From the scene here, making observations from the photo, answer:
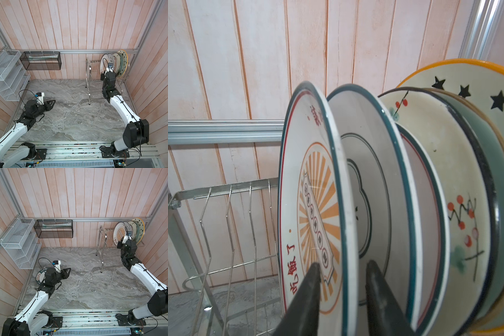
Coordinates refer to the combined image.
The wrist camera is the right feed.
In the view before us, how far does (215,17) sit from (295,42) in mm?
117

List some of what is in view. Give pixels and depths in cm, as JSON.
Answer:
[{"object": "sunburst plate", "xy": [317, 204], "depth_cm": 15.5}]

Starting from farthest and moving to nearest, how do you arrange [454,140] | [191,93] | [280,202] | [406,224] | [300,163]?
[191,93] > [280,202] > [300,163] > [454,140] > [406,224]

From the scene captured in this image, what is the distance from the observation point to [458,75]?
6.10 inches

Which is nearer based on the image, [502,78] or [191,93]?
[502,78]

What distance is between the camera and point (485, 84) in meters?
0.136

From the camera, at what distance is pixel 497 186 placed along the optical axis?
0.098 m

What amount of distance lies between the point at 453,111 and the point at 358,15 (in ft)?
0.962

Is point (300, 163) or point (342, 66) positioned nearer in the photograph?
point (300, 163)

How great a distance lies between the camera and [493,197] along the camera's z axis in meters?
0.091

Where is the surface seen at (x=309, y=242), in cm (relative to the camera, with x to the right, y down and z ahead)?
(-2.3, 6.2, 17.0)

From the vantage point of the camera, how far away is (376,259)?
4.88 inches

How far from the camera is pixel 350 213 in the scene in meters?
0.065

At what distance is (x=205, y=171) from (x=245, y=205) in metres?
0.100

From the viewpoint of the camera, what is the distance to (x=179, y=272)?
0.449 m

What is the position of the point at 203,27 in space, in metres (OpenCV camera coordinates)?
(-0.198, -0.199, 0.287)

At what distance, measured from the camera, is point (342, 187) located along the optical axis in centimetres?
6.7

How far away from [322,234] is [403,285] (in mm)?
75
